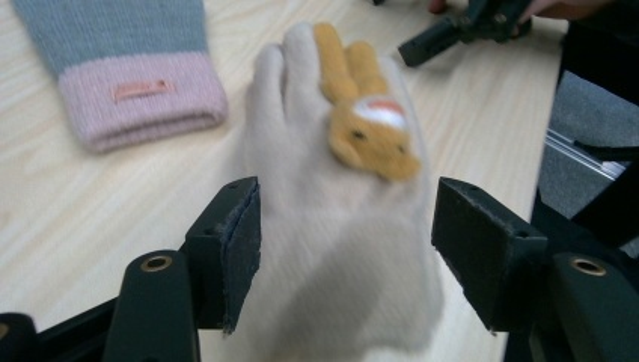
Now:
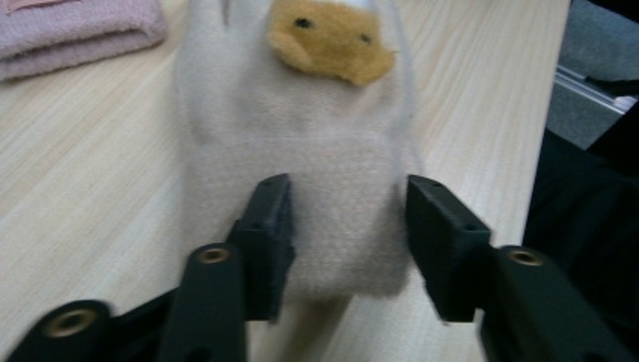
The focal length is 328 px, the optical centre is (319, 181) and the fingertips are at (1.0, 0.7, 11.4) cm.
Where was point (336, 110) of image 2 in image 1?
[374, 197]
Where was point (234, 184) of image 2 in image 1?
[293, 252]
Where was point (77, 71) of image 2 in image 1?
[155, 144]
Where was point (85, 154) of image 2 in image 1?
[160, 215]
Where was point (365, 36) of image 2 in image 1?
[401, 148]
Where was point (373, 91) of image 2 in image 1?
[400, 184]
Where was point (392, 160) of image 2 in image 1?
[417, 239]
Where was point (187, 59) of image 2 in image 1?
[254, 145]
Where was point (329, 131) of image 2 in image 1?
[369, 214]
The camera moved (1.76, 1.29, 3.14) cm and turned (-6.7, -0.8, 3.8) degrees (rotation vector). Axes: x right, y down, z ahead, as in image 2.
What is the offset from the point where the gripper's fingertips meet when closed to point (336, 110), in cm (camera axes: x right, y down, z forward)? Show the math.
Match in image 1: (374, 197)
Lens distortion: small
With the camera's turn undone = (374, 197) rotated by (6.7, 0.8, -3.8) degrees = (378, 155)
Shift in y = 155 - 110 = 45 px
Pixels from centre = 155 - 181 = -26 px
Depth = (focal length × move down - pixels from centre × move ahead) / shift = (328 × 1.29 - (-26) × 3.14) / 45 = (423.12 - (-81.64)) / 45 = 504.76 / 45 = 11.2 cm
Right of the camera = (x - centre x) × depth / focal length = (336 - 319) × 11.2 / 328 = 0.6 cm
Down from the camera = (y - centre y) × depth / focal length = (110 - 181) × 11.2 / 328 = -2.4 cm
Offset = (right, down, depth) - fingertips = (0.6, -2.4, 11.2) - (1.0, 0.7, 11.4) = (-0.4, -3.1, -0.2) cm
Between the fingers? no
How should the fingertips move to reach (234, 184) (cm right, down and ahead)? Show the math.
Match in image 1: (293, 252)
Lens distortion: small
With the camera's turn undone = (293, 252) rotated by (6.7, 0.8, -3.8) degrees = (301, 214)
Shift in x = 301 - 234 = 67 px
Pixels from centre = 301 - 319 = -18 px
Depth = (focal length × move right - pixels from centre × move ahead) / shift = (328 × 1.76 - (-18) × 3.14) / 67 = (577.28 - (-56.52)) / 67 = 633.8 / 67 = 9.5 cm
Right of the camera = (x - centre x) × depth / focal length = (234 - 319) × 9.5 / 328 = -2.5 cm
Down from the camera = (y - centre y) × depth / focal length = (184 - 181) × 9.5 / 328 = 0.1 cm
Offset = (right, down, depth) - fingertips = (-2.5, 0.1, 9.5) - (1.0, 0.7, 11.4) = (-3.5, -0.6, -1.9) cm
Between the fingers? maybe
